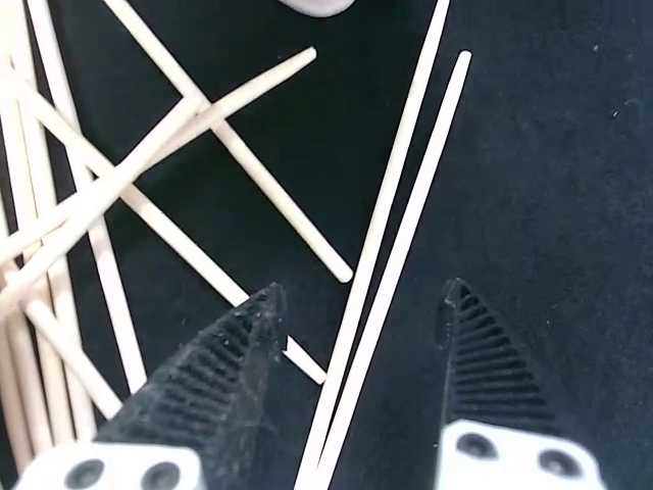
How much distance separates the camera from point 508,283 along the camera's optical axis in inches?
7.07

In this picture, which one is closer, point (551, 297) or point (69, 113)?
point (69, 113)

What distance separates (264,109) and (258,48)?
0.074ft

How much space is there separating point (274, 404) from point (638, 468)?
0.149 m

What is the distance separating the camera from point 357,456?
0.164m

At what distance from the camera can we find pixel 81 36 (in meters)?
0.158

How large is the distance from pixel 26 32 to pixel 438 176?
0.152 m

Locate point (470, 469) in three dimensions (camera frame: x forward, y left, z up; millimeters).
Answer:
(73, -24, -36)

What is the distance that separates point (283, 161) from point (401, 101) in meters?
0.052

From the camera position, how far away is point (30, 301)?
14.4 centimetres

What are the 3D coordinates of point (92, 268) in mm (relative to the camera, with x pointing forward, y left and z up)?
(152, 74, -10)

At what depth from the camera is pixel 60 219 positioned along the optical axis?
137 millimetres

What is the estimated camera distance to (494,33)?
18.7 cm

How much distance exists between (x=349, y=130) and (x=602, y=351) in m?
0.133

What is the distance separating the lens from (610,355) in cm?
18.5

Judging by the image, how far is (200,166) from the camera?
162mm

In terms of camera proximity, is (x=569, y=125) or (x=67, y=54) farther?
(x=569, y=125)

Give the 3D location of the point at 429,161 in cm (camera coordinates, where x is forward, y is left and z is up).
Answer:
(17.6, -4.1, 2.9)

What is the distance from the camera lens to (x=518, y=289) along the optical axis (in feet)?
0.591

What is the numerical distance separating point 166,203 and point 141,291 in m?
0.031
